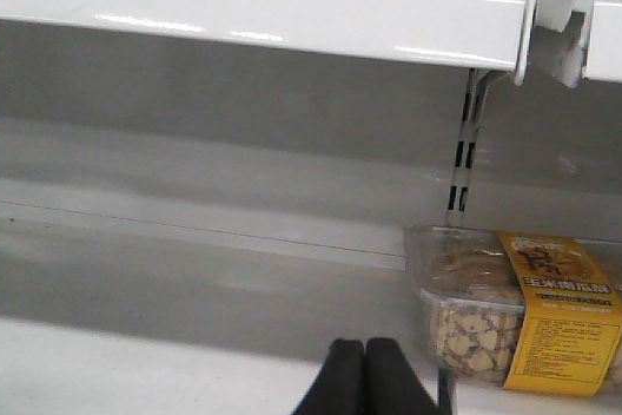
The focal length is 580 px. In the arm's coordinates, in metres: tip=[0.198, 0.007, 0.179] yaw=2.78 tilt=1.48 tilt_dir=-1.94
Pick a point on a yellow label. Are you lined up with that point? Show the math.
Yellow label: pixel (553, 314)
Where the gripper would land if lowered vertically: below the image
Offset right in the image: about 0.156 m
Offset up in the image: about 0.259 m
Image right, in the arm's axes = (cos(yaw), sin(yaw)) = (cos(2.78), sin(2.78)) = (-0.935, 0.354)
Image up, in the arm's axes = (-sin(yaw), cos(yaw)) = (-0.354, -0.935)
Move = offset right * image right + offset up * image up = 0.156 * (-0.935, 0.354) + 0.259 * (-0.354, -0.935) = (-0.238, -0.187) m
New position = tip + move = (0.198, 0.007) + (-0.238, -0.187) = (-0.040, -0.180) m
Length of the move = sqrt((-0.238)^2 + (-0.187)^2) = 0.303 m
Lined up (within 0.02 m)? 0.303 >= 0.02, so no
